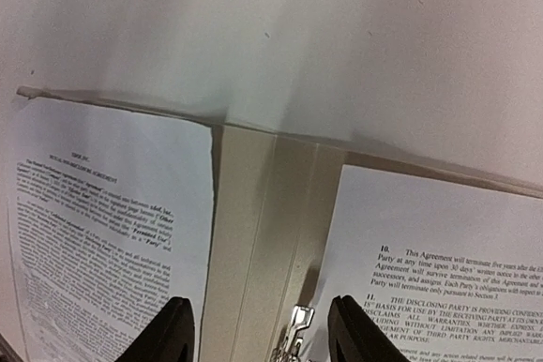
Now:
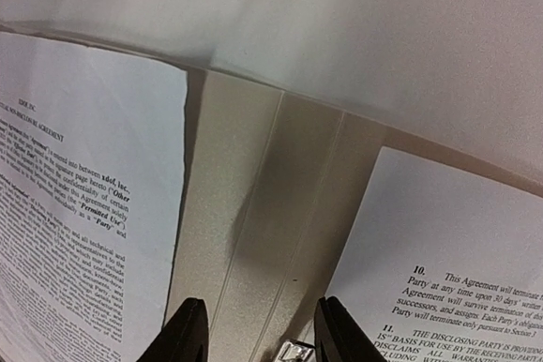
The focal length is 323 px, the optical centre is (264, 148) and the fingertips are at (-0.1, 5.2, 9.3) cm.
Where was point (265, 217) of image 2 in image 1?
[272, 223]
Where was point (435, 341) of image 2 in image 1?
[411, 306]
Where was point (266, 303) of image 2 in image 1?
[279, 287]
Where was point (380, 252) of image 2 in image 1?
[354, 238]
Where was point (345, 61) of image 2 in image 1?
[317, 110]
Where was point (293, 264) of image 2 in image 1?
[295, 255]
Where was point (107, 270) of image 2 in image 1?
[155, 280]
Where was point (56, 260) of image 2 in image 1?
[109, 278]
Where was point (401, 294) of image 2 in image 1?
[375, 268]
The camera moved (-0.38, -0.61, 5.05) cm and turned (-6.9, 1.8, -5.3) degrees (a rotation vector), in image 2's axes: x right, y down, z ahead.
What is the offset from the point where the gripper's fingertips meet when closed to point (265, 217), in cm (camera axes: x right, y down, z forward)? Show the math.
Match in image 1: (272, 223)
Lens distortion: small
Without the rotation = (272, 223) rotated by (6.9, -1.8, 5.3) degrees = (257, 183)
Disparity in y = 183 - 217 = -34 px
Pixels from centre = 183 - 148 = 35 px
Depth = (focal length * move down - pixels from centre * move ahead) / disparity = (323 * (-0.61) - 35 * 5.05) / (-34) = (-197.03 - 176.75) / (-34) = -373.78 / (-34) = 11.0 cm
Right of the camera = (x - centre x) * depth / focal length = (265 - 264) * 11.0 / 323 = 0.0 cm
Down from the camera = (y - centre y) * depth / focal length = (217 - 148) * 11.0 / 323 = 2.3 cm
Offset = (right, down, depth) - fingertips = (0.0, 2.3, 11.0) - (-0.1, 5.2, 9.3) = (0.1, -2.9, 1.7) cm
Between the fingers? no
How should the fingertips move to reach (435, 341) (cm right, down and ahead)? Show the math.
Match in image 1: (411, 306)
Lens distortion: too large to triangulate
Estimated depth ~ 9.6 cm
Right of the camera ~ 6.5 cm
Down from the camera ~ 7.4 cm
Offset = (right, down, depth) - fingertips = (6.5, 7.4, 9.6) - (-0.1, 5.2, 9.3) = (6.6, 2.2, 0.3) cm
Between the fingers? no
